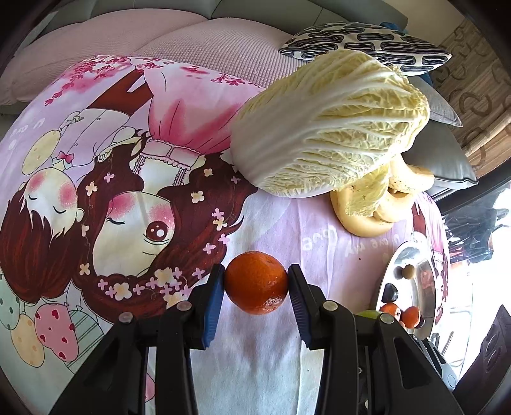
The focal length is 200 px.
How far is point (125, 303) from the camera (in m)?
0.130
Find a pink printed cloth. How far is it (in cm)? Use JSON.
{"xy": [125, 195], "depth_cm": 15.4}
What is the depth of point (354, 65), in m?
0.072
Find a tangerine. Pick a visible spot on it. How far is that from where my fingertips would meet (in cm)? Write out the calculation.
Where the fingertips would meet: pixel (254, 270), depth ≈ 13.1 cm
Tangerine: pixel (256, 278), depth ≈ 10.4 cm
Forward = object depth - fingertip depth = 10.4 - 13.1 = -2.7 cm
Right of the fingertips ≈ 0.1 cm
Down from the fingertips ≈ -0.2 cm
Distance = √(forward² + right² + down²) = √((-2.7)² + 0.1² + (-0.2)²) = 2.7 cm
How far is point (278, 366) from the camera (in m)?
0.153
